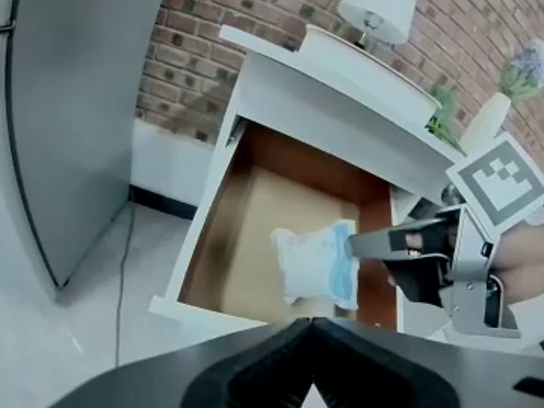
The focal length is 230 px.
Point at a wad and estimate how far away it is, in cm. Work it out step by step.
Position in the image: (313, 265)
Edge pixels: (280, 270), (359, 264)
Span in the image = √((359 - 280)² + (270 - 264)²) = 79 px
True span ≈ 9.3 cm
Depth = focal length · true span / span in the image = 230 · 9.3 / 79 = 27.1 cm
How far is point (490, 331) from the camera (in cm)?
13.6
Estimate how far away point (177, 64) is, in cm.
63.6
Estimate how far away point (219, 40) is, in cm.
61.3
